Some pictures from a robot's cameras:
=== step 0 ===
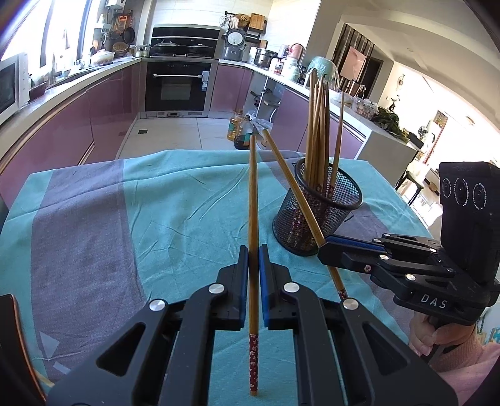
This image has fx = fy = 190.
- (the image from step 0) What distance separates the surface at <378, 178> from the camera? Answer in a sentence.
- The camera is 47.9 centimetres from the surface at <378, 178>.
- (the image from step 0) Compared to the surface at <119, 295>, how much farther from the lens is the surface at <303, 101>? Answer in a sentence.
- That's about 90.5 centimetres.
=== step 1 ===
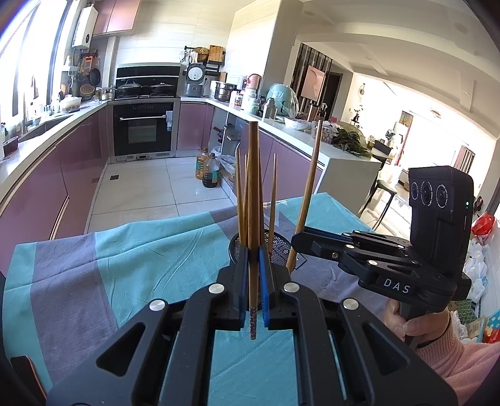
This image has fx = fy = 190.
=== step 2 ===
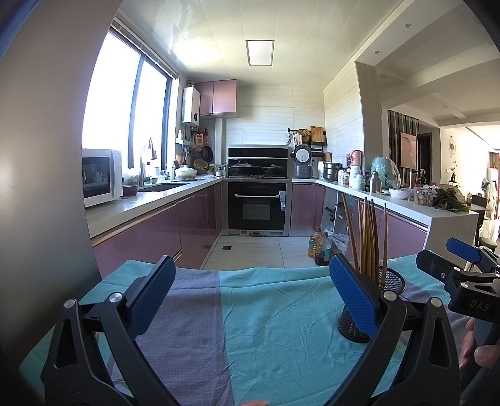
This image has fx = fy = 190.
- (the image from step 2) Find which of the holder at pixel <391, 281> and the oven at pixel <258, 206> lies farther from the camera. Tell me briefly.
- The oven, by depth.
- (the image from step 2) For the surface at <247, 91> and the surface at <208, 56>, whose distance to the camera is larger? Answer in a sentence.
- It would be the surface at <247, 91>.
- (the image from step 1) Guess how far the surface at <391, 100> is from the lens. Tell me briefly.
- Somewhere near 356.7 centimetres.
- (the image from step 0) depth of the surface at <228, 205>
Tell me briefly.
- Around 26.6 centimetres.
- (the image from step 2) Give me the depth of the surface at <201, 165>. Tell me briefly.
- 276.3 centimetres.
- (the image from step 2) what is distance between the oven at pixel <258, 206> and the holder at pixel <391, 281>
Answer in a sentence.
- It comes to 230.1 centimetres.
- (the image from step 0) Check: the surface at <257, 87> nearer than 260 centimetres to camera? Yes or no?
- Yes
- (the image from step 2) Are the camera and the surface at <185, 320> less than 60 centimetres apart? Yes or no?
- Yes
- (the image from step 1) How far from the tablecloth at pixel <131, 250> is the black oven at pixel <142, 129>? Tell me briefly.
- Roughly 217.7 centimetres.
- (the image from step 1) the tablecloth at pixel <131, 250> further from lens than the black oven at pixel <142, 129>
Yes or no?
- No
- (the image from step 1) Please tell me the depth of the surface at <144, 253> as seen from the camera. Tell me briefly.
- 28.1 centimetres.
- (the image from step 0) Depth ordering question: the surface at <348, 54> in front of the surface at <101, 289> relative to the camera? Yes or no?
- No
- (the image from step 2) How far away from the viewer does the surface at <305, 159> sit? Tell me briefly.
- Estimated at 268.9 centimetres.
